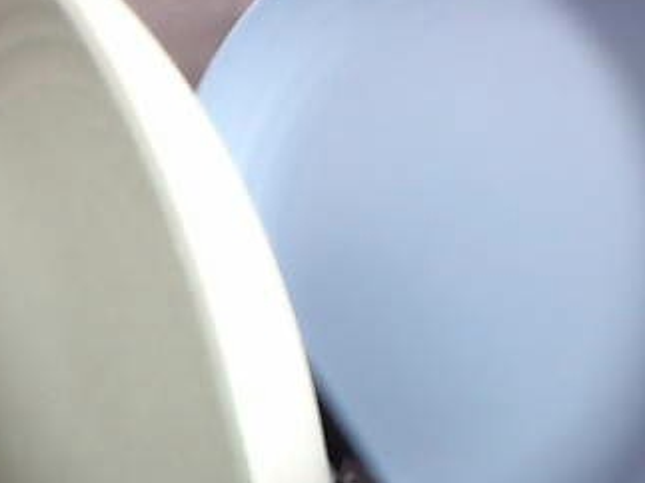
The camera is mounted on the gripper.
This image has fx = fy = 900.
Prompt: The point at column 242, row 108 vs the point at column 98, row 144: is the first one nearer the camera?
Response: no

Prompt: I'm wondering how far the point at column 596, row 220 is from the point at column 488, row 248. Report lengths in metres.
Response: roughly 0.033 m

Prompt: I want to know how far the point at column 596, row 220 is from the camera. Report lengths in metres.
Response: roughly 0.242 m

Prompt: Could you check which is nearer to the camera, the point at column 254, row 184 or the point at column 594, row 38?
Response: the point at column 594, row 38

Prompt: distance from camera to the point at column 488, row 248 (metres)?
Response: roughly 0.264 m

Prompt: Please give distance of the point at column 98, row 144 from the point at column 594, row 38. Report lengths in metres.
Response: roughly 0.138 m

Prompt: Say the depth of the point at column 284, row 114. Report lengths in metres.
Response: roughly 0.291 m

